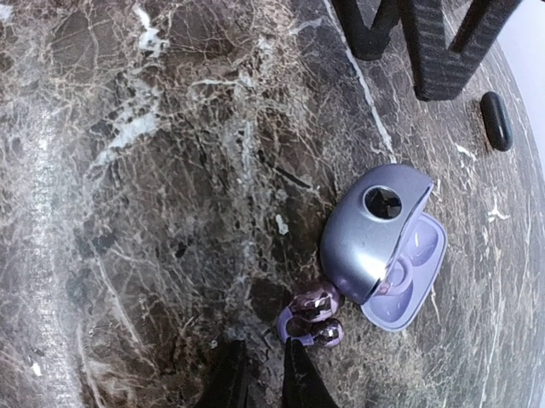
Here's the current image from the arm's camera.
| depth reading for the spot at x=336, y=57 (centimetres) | 15 |
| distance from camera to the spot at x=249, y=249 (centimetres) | 11 |
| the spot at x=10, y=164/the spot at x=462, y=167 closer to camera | spot at x=10, y=164 |
